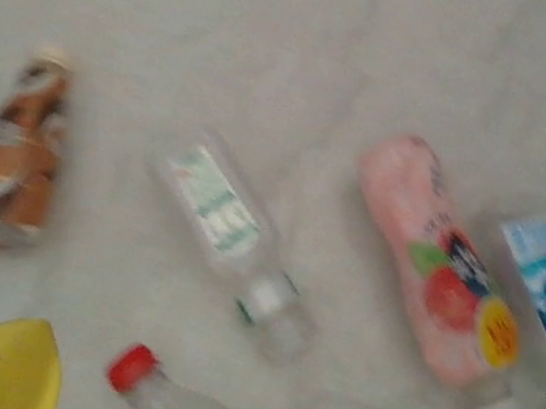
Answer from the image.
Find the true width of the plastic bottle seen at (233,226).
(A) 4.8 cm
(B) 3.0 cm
A
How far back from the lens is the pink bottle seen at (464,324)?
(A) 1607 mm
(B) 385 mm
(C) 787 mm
B
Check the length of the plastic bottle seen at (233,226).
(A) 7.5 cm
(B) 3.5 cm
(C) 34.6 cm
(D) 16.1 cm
D
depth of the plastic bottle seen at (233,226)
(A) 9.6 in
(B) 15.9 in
B
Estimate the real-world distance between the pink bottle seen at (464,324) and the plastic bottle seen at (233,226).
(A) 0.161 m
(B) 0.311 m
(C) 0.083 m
A
